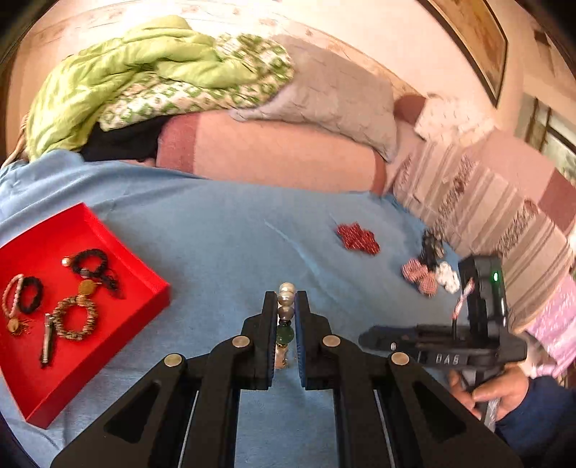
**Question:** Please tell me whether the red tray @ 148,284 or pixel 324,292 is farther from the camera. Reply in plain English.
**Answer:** Comparing the red tray @ 148,284 with pixel 324,292, the object at greater depth is pixel 324,292.

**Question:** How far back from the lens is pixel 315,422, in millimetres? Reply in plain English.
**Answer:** Pixel 315,422 has a depth from the camera of 159 mm.

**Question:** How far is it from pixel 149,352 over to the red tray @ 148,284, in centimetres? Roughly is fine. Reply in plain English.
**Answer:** In the real scene, pixel 149,352 and the red tray @ 148,284 are separated by 9 cm, point to point.

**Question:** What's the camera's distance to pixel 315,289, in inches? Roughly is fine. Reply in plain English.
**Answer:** In this image, the depth of pixel 315,289 is roughly 13 in.

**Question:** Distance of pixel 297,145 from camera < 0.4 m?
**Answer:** Nope

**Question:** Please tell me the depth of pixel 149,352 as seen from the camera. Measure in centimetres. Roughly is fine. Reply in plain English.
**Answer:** Pixel 149,352 lies at roughly 17 cm from the camera.

